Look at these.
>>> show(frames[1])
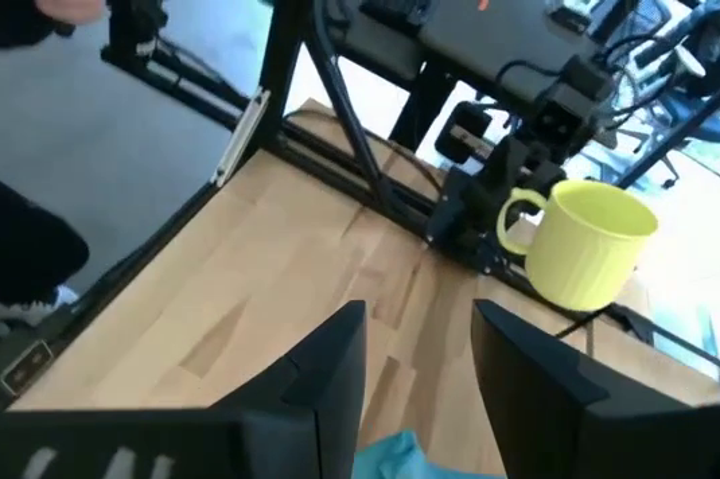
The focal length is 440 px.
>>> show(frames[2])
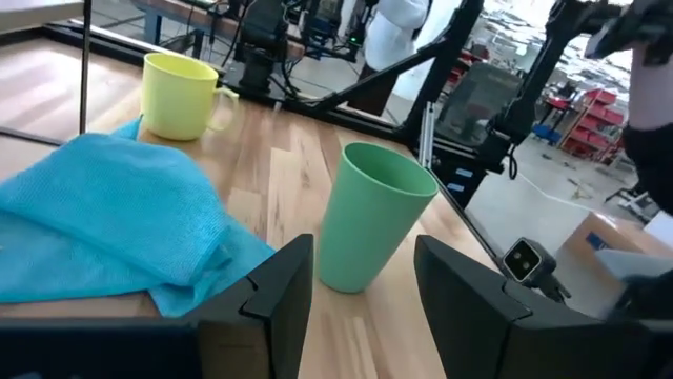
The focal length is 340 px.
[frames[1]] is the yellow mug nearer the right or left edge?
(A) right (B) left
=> (A) right
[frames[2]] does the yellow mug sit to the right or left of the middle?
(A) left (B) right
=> (A) left
